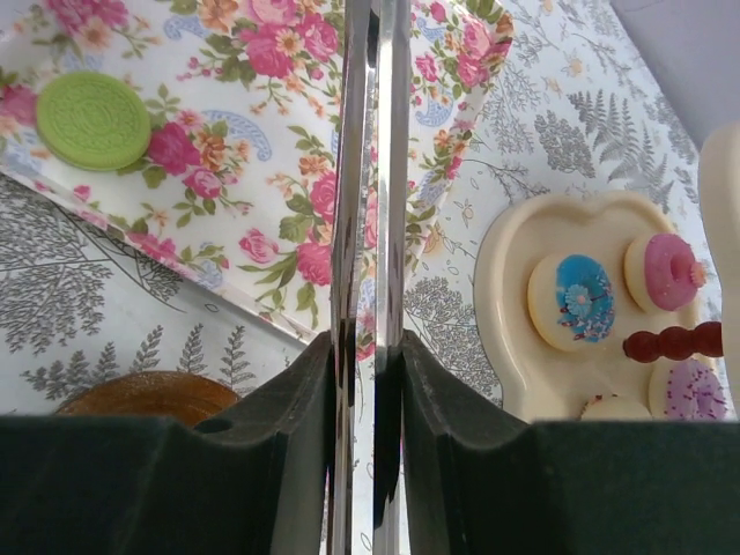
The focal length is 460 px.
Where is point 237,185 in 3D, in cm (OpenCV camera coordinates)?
(-6.8, -5.0, 23.4)

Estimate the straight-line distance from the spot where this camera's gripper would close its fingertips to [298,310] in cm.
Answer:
9.7

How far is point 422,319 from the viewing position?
279mm

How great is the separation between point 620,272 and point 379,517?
0.337m

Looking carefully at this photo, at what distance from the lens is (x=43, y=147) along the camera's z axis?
19.5 centimetres

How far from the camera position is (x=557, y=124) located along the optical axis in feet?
1.229

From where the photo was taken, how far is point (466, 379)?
288 mm

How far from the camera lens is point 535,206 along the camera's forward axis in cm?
32.1

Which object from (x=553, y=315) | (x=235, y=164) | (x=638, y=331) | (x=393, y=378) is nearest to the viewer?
(x=393, y=378)

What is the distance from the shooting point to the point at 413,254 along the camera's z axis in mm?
265

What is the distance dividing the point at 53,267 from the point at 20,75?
84 mm

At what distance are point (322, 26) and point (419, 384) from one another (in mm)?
253

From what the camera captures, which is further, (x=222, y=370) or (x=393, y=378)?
(x=222, y=370)

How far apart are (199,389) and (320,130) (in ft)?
0.510

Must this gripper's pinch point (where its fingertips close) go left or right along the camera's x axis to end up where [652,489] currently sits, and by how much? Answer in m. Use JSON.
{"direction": "right", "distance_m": 0.021}

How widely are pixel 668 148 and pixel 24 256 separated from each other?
53.6cm

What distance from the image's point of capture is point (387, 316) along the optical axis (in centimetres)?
11.8

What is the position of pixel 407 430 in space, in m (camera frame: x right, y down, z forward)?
(0.009, 0.034, 0.105)

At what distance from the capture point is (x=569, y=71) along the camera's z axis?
0.394 metres

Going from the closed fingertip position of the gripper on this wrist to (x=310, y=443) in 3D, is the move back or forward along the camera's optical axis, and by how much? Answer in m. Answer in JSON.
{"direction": "back", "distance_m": 0.064}

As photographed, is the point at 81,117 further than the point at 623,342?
No

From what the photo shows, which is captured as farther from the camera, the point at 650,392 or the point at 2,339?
the point at 650,392

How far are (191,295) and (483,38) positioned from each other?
287mm

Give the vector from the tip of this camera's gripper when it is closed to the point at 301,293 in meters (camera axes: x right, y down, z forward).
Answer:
(-0.035, -0.014, 0.092)

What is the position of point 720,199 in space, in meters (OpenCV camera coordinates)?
(0.160, -0.038, 0.205)

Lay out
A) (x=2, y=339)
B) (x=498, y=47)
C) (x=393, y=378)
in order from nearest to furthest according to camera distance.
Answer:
(x=393, y=378)
(x=2, y=339)
(x=498, y=47)

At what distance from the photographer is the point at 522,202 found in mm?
324
